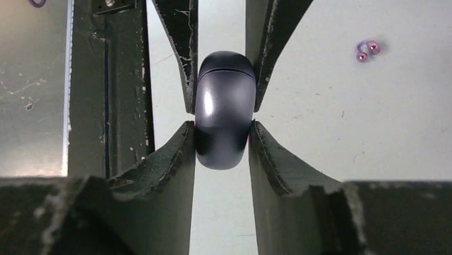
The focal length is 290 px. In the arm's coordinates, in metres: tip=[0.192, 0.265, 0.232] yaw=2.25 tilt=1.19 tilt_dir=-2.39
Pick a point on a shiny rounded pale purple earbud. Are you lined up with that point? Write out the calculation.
Shiny rounded pale purple earbud: pixel (374, 50)
Spot straight below the gripper: (223, 127)
Error right in the image ≈ 0.151 m
Error up in the image ≈ 0.128 m
Image right, in the arm's axes = (cos(yaw), sin(yaw)) = (cos(2.25), sin(2.25)) = (-0.628, 0.778)
Image up, in the arm's axes = (-sin(yaw), cos(yaw)) = (-0.778, -0.628)
Move = error right × image right + error up × image up = 0.151 × (-0.628, 0.778) + 0.128 × (-0.778, -0.628) = (-0.194, 0.037) m
Goal = tip + move = (0.192, 0.265) + (-0.194, 0.037) = (-0.002, 0.302) m
Length of the move = √((-0.194)² + 0.037²) = 0.197 m
Lined up (within 0.02 m)? 0.197 ≥ 0.02, so no
